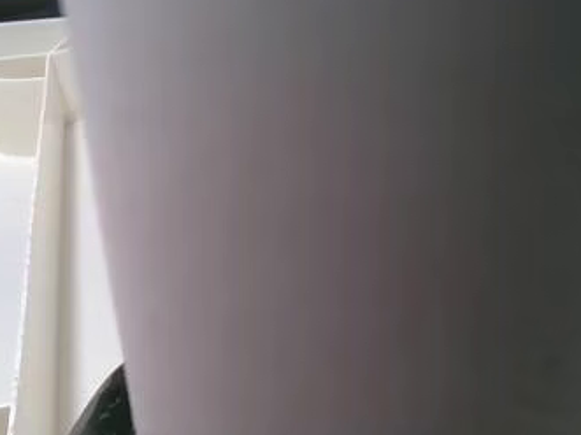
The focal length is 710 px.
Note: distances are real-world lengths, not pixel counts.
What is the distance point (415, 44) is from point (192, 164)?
0.018 m

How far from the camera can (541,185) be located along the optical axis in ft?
0.151

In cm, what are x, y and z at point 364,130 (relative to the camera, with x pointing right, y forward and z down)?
(0.5, 4.7, -0.6)

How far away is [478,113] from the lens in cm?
4.5

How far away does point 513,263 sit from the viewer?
48 mm

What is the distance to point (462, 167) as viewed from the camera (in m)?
0.046

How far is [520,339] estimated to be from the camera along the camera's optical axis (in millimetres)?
50

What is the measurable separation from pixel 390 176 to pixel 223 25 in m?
0.015

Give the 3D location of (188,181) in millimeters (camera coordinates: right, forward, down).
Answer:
(-8, 53, -3)

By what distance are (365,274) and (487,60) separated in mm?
16

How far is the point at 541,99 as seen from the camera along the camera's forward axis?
44mm

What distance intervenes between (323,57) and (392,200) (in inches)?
0.41

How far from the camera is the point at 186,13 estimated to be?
4.9cm

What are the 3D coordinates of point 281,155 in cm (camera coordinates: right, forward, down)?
(-0.1, 4.9, -0.4)

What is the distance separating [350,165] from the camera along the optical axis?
0.156 feet

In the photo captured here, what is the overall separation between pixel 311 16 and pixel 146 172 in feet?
0.061

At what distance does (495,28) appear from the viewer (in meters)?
0.043
